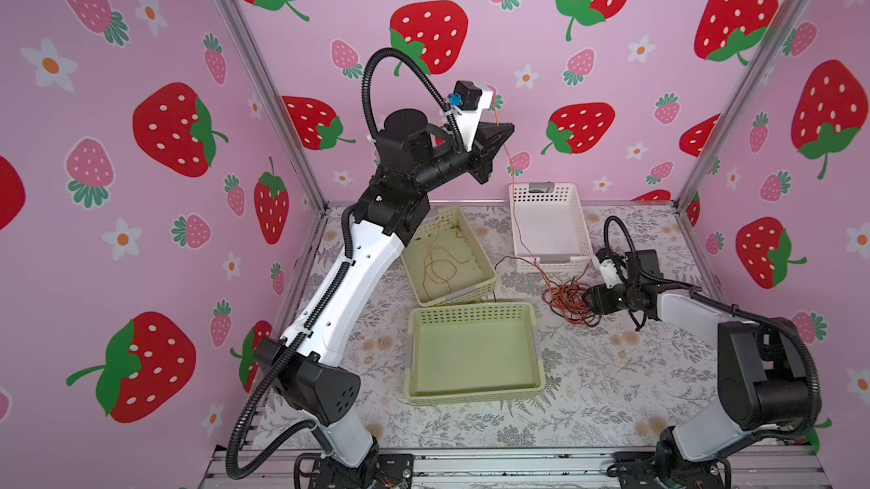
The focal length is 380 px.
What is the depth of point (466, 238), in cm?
112.0
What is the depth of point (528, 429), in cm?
81.0
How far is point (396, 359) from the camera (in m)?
0.912
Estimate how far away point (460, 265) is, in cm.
108.4
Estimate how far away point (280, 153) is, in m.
1.051
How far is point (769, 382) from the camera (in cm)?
47.2
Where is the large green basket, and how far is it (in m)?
(457, 352), 0.917 m
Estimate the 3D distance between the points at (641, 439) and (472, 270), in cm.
56.4
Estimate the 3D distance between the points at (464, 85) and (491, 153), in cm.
10.1
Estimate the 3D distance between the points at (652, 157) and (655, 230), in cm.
22.3
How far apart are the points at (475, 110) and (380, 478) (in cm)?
70.8
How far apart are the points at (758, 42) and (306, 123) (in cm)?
115.0
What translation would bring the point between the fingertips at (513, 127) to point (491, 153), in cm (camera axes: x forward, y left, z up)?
-6.6, 3.8, -5.8
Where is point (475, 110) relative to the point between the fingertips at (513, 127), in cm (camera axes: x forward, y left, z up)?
-9.4, 6.1, -0.4
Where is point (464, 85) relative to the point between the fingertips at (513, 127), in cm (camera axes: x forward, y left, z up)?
-11.8, 7.5, 2.1
